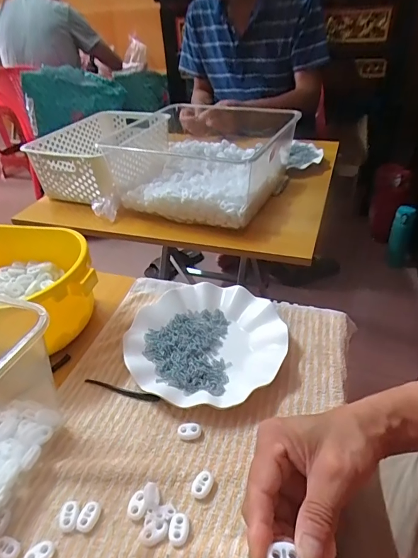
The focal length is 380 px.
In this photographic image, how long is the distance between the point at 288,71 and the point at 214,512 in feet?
3.787

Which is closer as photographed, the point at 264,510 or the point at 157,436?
the point at 264,510

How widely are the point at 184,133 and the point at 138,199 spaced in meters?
0.557

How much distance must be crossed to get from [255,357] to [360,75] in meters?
1.415

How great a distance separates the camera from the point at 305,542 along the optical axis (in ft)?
0.786

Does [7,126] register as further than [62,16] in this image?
Yes

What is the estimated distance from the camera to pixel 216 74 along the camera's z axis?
1.236 meters

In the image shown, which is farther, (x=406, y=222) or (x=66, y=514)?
(x=406, y=222)

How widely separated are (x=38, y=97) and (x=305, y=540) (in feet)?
5.338

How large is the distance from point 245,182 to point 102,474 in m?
0.516

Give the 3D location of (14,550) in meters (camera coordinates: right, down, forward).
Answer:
(-0.150, 0.209, 0.293)

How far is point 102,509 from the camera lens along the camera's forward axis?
0.317 metres

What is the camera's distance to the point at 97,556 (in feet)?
0.959

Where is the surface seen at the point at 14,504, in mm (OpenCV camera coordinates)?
(-166, 193, 326)

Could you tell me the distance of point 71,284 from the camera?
1.354ft

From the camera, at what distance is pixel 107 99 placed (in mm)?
1388

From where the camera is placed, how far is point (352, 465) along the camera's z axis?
0.257 meters

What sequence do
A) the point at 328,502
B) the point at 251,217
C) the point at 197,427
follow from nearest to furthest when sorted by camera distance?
the point at 328,502 → the point at 197,427 → the point at 251,217

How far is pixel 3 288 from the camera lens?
485mm

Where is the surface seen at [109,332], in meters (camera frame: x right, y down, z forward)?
(-0.126, 0.068, 0.482)

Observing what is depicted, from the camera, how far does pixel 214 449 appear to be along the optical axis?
0.355 metres

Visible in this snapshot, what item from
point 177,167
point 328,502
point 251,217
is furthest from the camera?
point 177,167

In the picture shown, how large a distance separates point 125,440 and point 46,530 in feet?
0.299
